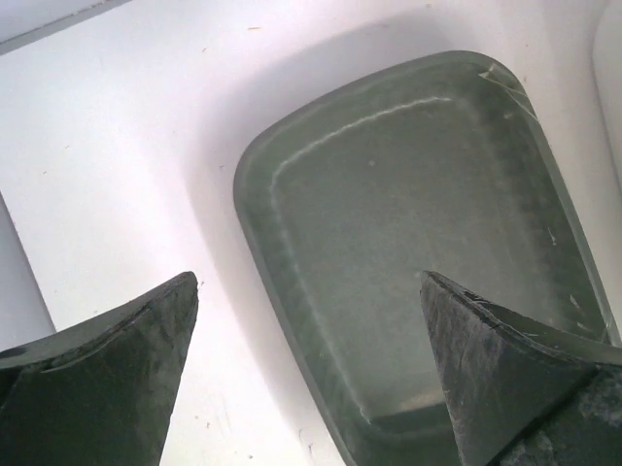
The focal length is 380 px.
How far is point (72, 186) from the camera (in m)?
0.398
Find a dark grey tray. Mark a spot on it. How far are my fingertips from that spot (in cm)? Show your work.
Where the fingertips would meet: at (308, 281), depth ≈ 14.9 cm
Dark grey tray: at (418, 169), depth ≈ 36.6 cm
Forward = object depth - fingertip depth = 36.6 - 14.9 = 21.7 cm
Right of the fingertips ≈ 10.3 cm
Down from the fingertips ≈ -8.1 cm
Distance = sqrt(forward^2 + right^2 + down^2) = sqrt(21.7^2 + 10.3^2 + (-8.1)^2) = 25.3 cm
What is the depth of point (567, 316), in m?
0.351
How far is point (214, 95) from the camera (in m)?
0.378
